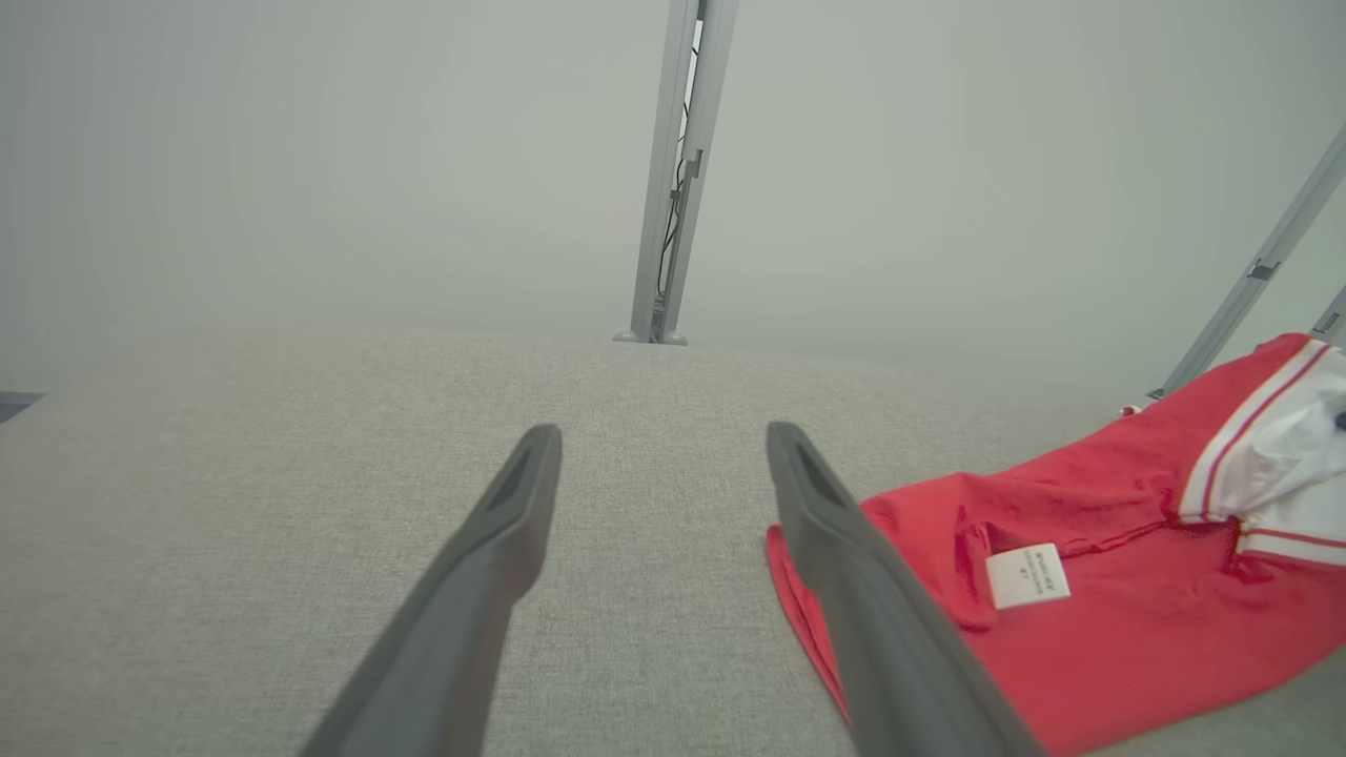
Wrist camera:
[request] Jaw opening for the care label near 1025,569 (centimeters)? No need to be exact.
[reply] 3 cm
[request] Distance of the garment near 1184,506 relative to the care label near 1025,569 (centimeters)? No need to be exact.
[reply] 13 cm
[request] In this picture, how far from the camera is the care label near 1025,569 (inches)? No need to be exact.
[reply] 10 in
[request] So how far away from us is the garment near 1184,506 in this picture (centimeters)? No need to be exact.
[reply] 30 cm
